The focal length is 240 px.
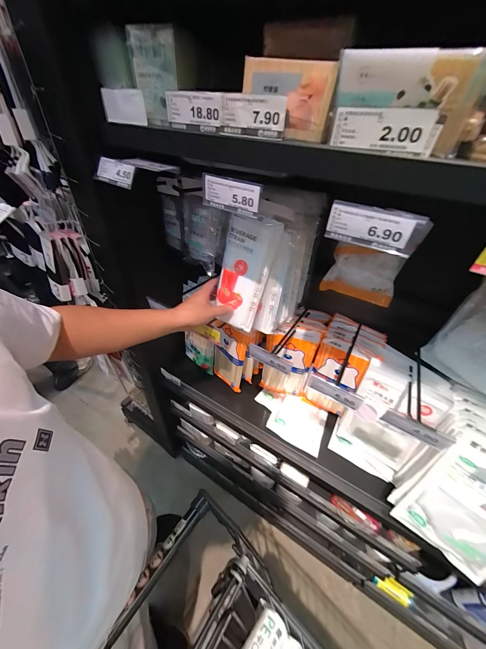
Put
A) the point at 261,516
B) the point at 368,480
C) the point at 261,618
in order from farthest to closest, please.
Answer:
the point at 261,516 → the point at 368,480 → the point at 261,618

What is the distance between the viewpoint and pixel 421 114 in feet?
0.745

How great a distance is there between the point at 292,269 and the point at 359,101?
0.319 meters

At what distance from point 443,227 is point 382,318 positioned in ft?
0.846

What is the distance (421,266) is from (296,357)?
0.366m

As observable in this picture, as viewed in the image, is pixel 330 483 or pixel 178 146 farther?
pixel 330 483

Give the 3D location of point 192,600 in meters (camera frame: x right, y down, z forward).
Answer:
(-0.190, 1.047, 0.916)

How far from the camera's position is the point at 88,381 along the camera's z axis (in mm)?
1658

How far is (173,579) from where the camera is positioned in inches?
39.67

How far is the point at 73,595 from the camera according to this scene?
0.247 m

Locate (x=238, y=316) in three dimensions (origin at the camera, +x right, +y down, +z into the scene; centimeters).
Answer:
(-1.0, -1.7, 55.4)

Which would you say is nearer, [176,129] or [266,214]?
[176,129]

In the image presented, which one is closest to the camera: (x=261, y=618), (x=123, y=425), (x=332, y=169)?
(x=332, y=169)

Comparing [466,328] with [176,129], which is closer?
[176,129]

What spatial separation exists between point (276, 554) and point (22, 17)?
64.22 inches

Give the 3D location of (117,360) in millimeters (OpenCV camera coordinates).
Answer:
(-415, 119, 799)

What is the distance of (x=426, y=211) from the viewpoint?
0.465 meters

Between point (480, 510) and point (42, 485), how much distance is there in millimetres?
675

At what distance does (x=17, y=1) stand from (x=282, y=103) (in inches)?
15.07

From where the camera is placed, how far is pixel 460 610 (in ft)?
2.206

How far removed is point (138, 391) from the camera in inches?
50.81

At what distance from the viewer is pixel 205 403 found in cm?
80.1

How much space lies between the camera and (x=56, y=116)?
408 mm
